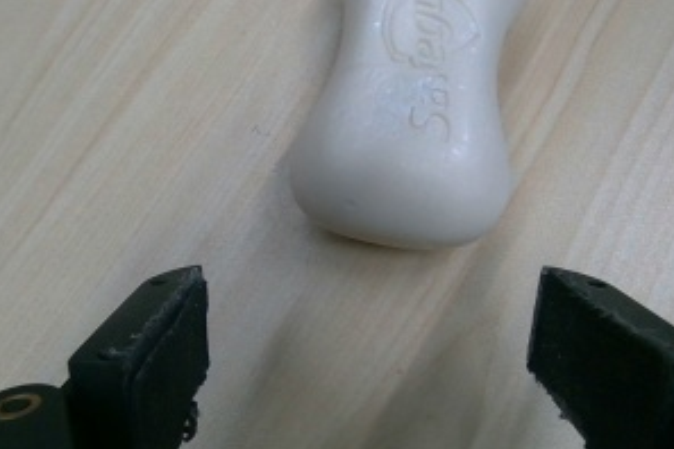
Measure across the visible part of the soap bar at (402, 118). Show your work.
Actual span ≈ 4.4 cm
Edge pixels: (309, 113), (500, 124)
Span in the image = sqrt((500 - 309)^2 + (124 - 113)^2) = 191 px
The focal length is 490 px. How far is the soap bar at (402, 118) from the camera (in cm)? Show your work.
Distance from the camera = focal length * actual span / span in the image = 490 * 4.4 / 191 = 11.3 cm
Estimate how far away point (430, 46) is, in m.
0.11
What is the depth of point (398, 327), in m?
0.13
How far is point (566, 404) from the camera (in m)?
0.09
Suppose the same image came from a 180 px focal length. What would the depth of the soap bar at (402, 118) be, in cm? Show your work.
Distance from the camera = focal length * actual span / span in the image = 180 * 4.4 / 191 = 4.1 cm
